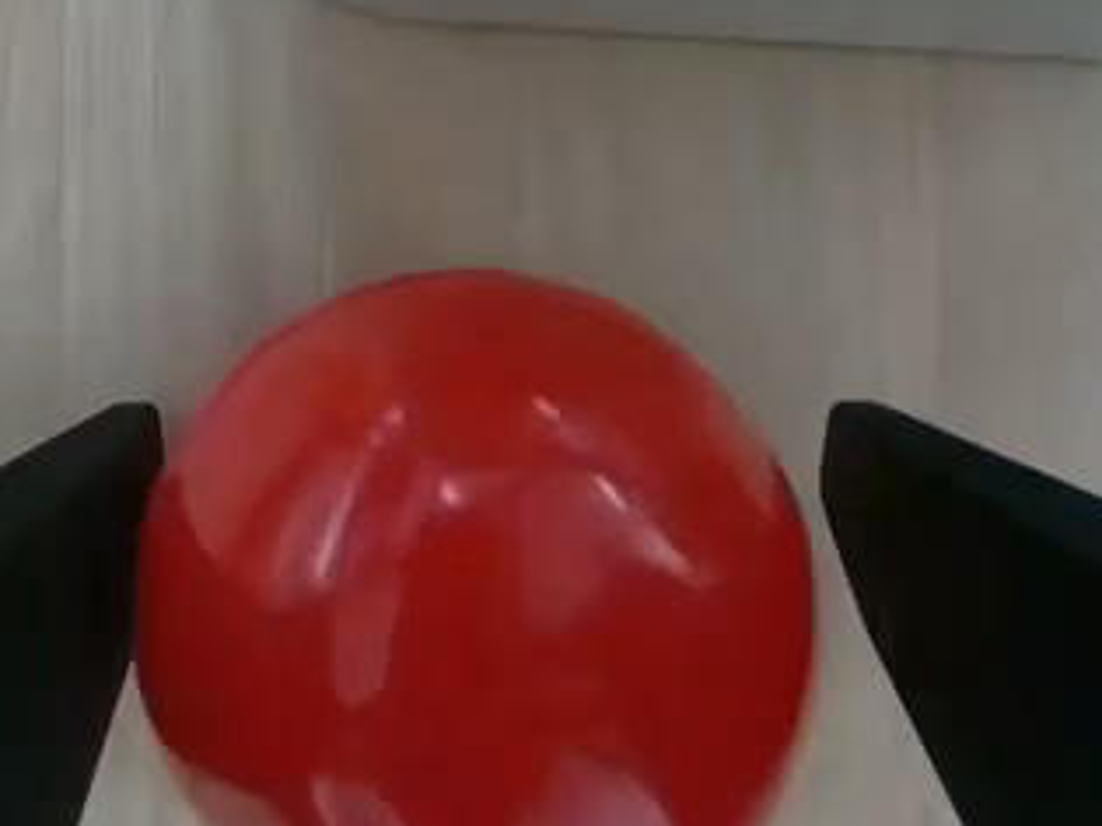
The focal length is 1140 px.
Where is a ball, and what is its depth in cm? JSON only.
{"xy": [474, 624], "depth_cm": 8.0}
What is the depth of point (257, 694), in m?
0.082
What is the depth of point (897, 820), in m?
0.120
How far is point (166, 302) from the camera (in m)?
0.113
